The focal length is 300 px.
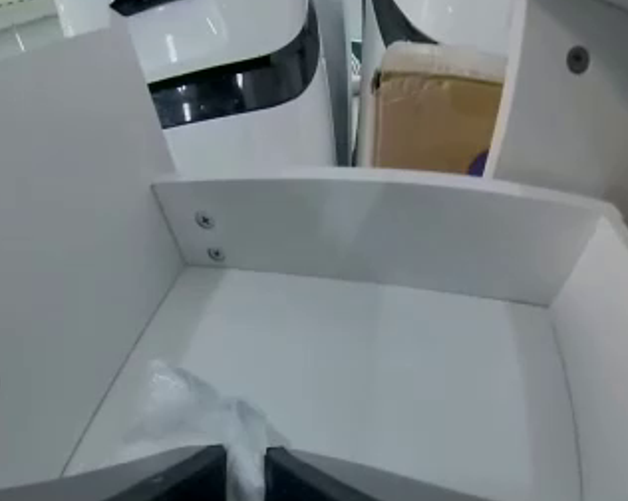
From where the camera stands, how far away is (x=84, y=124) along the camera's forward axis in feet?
0.419

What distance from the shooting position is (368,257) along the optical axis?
19.7 cm

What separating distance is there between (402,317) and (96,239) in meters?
0.192

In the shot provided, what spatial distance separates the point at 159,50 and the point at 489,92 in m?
0.537

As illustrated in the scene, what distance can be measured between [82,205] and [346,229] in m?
0.152

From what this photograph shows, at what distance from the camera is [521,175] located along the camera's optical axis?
168 mm

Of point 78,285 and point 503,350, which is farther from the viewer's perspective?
point 503,350

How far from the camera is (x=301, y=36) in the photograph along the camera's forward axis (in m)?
0.536

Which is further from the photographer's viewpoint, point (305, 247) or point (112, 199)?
point (305, 247)

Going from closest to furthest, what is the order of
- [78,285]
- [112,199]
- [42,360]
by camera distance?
[42,360] < [78,285] < [112,199]

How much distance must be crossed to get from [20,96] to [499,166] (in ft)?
0.812

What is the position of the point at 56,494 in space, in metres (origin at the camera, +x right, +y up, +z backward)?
(-0.056, -0.054, -0.038)

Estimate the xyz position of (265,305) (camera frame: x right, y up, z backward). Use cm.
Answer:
(-3.2, -3.7, -19.8)

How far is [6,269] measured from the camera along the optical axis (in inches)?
3.50

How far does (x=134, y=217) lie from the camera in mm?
172

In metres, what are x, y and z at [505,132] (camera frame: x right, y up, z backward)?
(0.108, 0.067, -0.158)

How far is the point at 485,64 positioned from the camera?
26.1cm

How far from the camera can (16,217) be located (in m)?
0.094

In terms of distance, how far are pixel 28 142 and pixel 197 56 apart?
49.9cm

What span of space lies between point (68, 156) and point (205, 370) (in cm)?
14.3

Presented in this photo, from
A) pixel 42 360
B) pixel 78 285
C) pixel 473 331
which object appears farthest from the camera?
pixel 473 331

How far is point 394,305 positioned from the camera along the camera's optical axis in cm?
19.7
